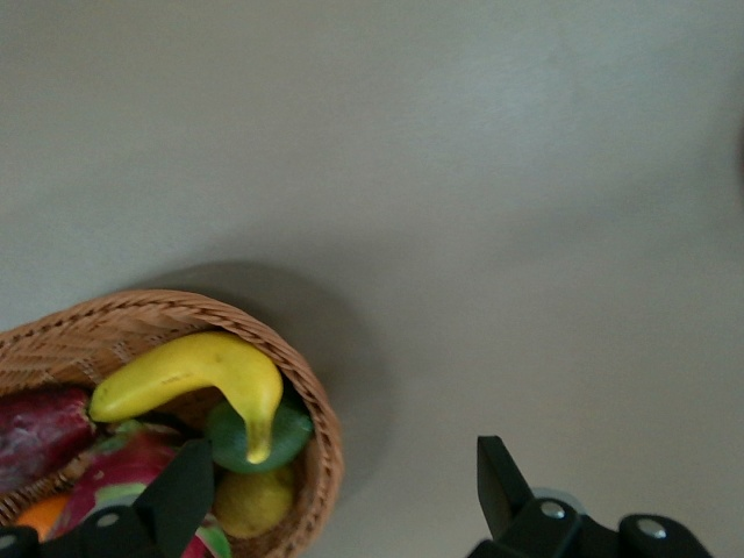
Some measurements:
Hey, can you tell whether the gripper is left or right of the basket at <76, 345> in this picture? Right
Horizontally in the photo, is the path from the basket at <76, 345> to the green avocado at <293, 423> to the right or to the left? Right
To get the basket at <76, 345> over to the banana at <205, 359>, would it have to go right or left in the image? Right
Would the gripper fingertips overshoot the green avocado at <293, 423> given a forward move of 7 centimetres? No
